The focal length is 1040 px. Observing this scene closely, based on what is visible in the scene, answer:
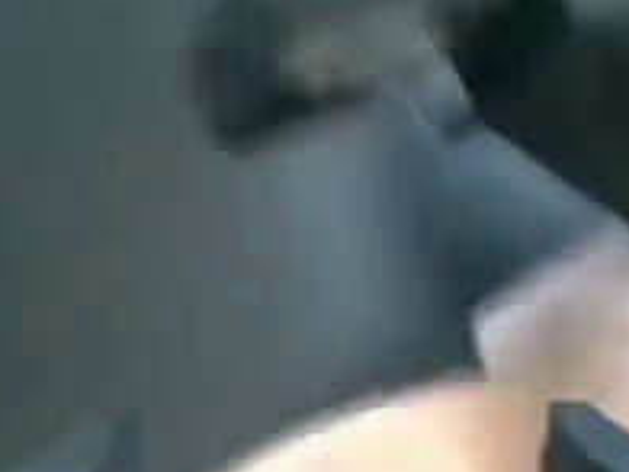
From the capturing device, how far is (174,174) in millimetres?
244

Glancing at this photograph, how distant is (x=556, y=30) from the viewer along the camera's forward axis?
0.142 m

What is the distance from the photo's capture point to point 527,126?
0.548 feet

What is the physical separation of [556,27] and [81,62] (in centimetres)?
16.5

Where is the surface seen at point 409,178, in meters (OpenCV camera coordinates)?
(0.020, -0.012, 0.230)

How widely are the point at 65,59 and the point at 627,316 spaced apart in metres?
0.175

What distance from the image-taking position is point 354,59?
0.132 m

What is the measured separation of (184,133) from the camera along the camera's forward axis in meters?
0.252

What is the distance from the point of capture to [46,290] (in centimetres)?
22.8

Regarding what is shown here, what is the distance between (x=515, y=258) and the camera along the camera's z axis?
0.212 metres

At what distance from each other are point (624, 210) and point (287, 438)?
73 mm

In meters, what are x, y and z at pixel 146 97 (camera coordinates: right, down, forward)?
(-0.043, -0.035, 0.263)

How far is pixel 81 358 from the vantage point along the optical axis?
8.44 inches

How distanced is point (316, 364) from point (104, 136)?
0.293 ft

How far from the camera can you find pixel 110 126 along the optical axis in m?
0.259

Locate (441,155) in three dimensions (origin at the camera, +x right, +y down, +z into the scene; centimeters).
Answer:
(2.7, -1.7, 23.3)
